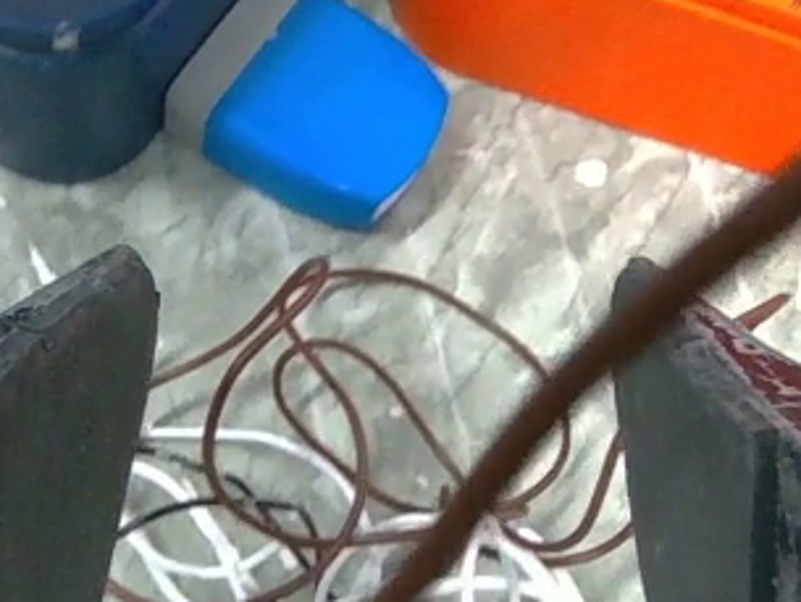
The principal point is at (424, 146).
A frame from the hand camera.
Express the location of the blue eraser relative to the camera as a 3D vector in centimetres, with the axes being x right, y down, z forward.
(-2.5, -1.0, 24.0)

